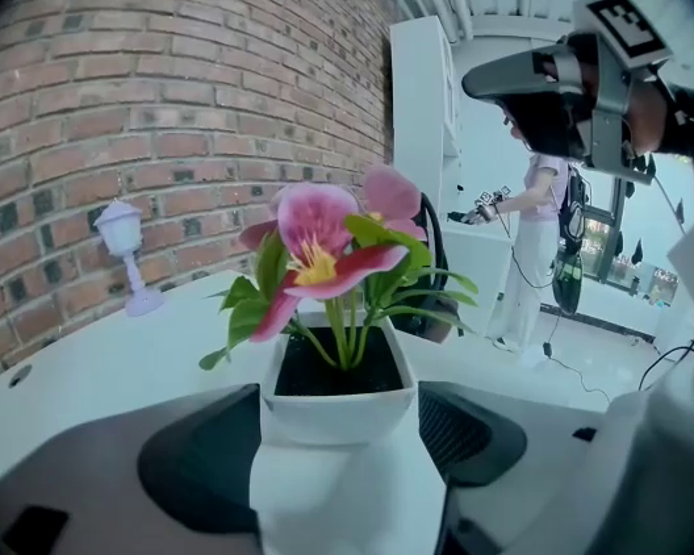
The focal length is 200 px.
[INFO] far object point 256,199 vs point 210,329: point 256,199
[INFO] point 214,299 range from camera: 324 millimeters
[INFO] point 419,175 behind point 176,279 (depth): 529 millimeters
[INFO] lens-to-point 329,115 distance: 597 millimeters
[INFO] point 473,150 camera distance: 1476 millimeters
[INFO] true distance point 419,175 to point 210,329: 1015 millimeters
